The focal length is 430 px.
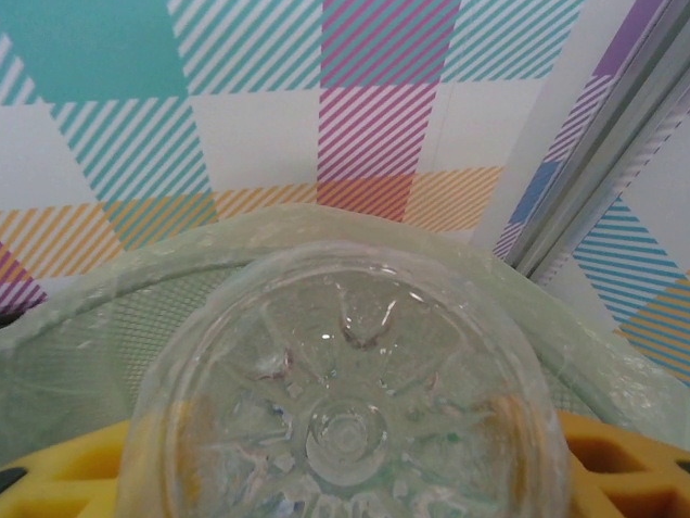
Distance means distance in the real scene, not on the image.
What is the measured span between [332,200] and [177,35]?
0.18m

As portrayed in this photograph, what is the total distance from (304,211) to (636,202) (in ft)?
1.14

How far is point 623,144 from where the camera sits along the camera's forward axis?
353mm

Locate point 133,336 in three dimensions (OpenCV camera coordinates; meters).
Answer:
(-0.085, 0.031, 0.169)

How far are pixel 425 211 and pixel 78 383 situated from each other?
33.2 centimetres

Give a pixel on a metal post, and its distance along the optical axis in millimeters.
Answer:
(605, 161), 368 millimeters

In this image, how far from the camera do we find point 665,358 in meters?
0.36

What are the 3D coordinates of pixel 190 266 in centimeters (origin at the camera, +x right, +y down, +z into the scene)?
(-6.0, 0.3, 16.3)

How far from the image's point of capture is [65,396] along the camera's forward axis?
0.536 feet

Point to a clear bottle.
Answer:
(345, 400)

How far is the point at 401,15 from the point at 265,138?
0.410 feet

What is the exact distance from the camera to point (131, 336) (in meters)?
0.17

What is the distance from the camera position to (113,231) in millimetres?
359

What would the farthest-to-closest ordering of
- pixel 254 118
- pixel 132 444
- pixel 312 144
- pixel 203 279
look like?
pixel 312 144
pixel 254 118
pixel 203 279
pixel 132 444

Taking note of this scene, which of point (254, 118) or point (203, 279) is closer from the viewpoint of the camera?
point (203, 279)

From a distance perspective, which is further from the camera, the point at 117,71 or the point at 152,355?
the point at 117,71

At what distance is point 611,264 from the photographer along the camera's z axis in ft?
1.34

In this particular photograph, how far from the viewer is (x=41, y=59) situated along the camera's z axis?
241 millimetres

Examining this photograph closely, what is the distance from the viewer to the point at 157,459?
65mm
